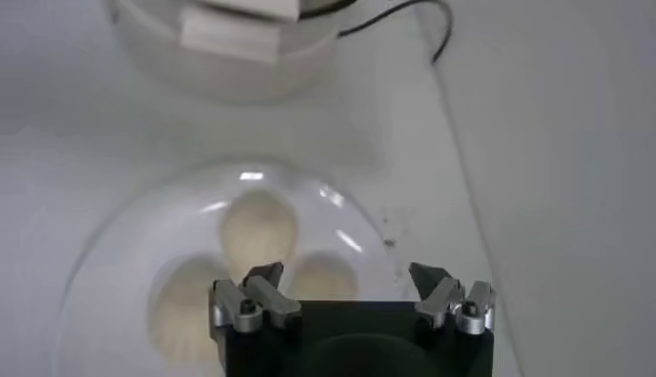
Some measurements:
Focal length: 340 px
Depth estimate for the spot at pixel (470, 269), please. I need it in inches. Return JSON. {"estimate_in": 16.3}
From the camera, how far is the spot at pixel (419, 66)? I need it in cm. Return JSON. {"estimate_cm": 48.0}
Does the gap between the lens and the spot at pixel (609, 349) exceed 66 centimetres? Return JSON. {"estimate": false}
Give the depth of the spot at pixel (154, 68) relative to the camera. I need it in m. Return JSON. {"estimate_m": 0.377}
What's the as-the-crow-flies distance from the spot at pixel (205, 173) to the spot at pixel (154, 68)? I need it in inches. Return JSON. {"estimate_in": 5.7}
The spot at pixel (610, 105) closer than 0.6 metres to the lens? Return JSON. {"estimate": true}
